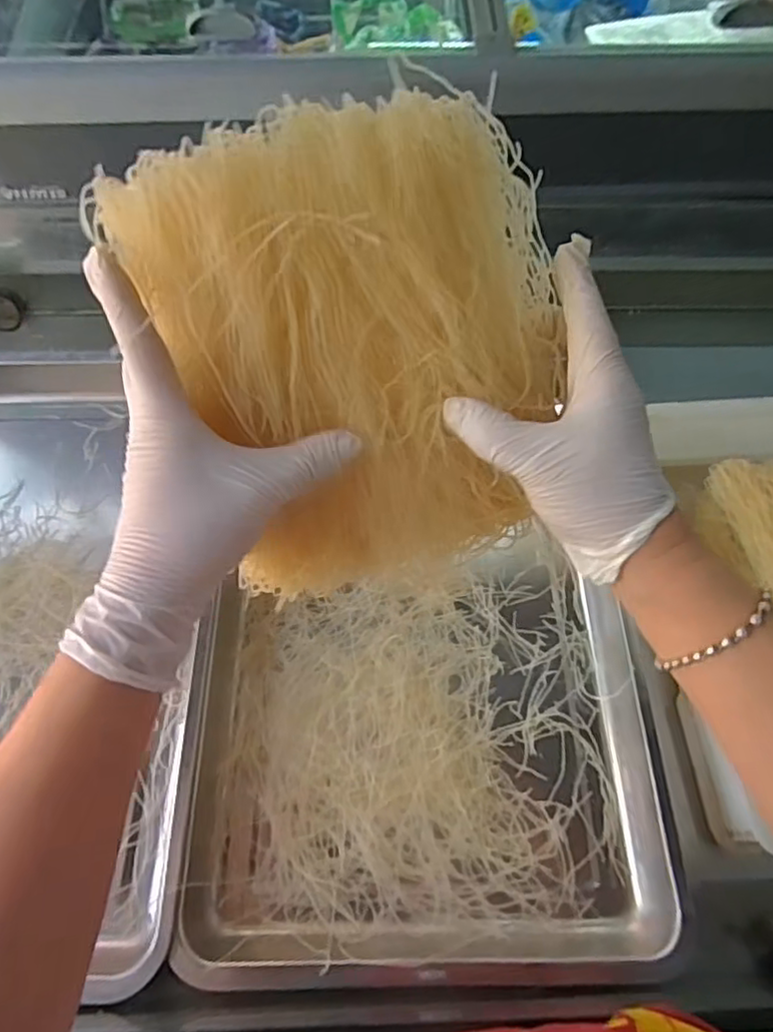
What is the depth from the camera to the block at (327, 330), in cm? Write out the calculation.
Edge pixels: (280, 108), (443, 557)
Physical span across the view ≈ 22.4 cm
Span in pixels = √((443 - 280)² + (557 - 108)²) = 478 px
Focal length ≈ 650 px
Depth = focal length · physical span / span in pixels = 650 · 22.4 / 478 = 30.5 cm
